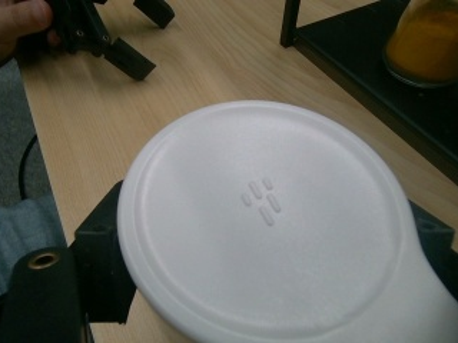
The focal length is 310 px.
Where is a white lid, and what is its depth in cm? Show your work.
Location: (272, 249)
Edges: (118, 221), (412, 221)
Size in the image = 412 - 118 = 294 px
True size ≈ 6.8 cm
Distance = focal length × true size / size in the image = 310 × 6.8 / 294 = 7.2 cm
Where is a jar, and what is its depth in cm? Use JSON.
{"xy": [440, 37], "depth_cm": 22.4}
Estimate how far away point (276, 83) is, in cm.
28.7
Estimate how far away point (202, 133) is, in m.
0.08
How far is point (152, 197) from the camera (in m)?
0.07
